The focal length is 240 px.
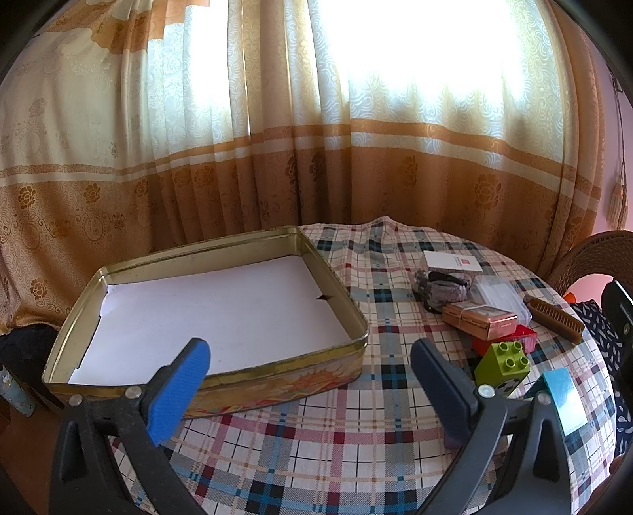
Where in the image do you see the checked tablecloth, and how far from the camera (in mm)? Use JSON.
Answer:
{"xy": [336, 435], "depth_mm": 140}

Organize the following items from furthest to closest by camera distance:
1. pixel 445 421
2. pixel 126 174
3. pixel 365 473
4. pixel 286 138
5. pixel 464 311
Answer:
pixel 126 174
pixel 286 138
pixel 464 311
pixel 365 473
pixel 445 421

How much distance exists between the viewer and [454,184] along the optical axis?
1.516ft

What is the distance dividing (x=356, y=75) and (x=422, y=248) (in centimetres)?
40.6

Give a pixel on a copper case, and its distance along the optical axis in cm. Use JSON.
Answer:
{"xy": [481, 320], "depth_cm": 16.0}

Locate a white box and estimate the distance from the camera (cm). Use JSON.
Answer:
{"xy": [452, 262], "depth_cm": 26.4}

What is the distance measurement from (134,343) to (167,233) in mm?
1061

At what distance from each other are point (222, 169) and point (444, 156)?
67.1 centimetres

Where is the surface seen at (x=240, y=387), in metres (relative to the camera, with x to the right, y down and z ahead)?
(-0.045, 0.074, 0.138)

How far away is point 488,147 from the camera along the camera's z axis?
344 millimetres

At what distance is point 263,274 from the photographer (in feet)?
0.967

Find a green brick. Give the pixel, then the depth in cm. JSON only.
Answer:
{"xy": [505, 360], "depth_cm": 12.7}

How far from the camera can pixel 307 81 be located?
0.475 meters

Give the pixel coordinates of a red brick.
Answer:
(522, 336)

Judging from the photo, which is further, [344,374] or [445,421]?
[344,374]

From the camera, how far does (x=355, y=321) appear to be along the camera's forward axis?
7.21 inches

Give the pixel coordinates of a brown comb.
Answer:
(553, 316)

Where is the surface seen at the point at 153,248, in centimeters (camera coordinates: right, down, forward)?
(-80.2, -11.4, 105.1)

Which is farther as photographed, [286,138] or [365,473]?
[286,138]

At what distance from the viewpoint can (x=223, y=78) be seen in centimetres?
55.5

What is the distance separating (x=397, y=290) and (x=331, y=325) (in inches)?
4.00

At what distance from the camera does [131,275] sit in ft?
0.870

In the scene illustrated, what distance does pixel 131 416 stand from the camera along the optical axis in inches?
1.94
